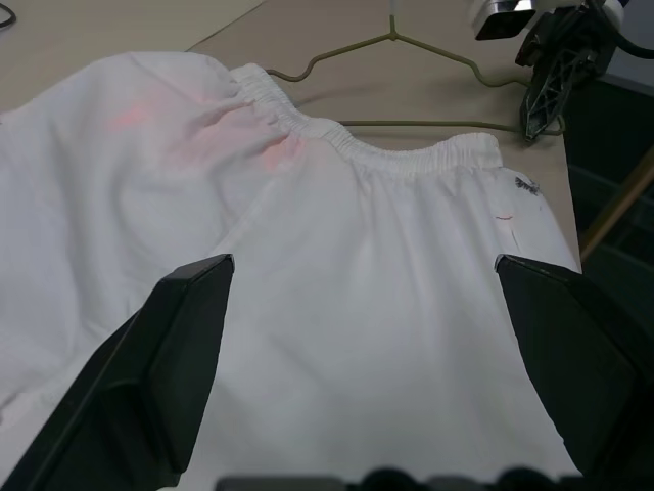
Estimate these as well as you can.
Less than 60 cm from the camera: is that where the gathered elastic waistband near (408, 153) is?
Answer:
Yes
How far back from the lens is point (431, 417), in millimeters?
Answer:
About 174 mm.
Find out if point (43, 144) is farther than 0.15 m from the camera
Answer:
Yes
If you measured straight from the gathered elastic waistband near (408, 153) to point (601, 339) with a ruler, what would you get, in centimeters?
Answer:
Around 24.5 cm.
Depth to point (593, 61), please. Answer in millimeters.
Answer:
Its depth is about 311 mm.
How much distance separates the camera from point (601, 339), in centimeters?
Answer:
6.7 cm.
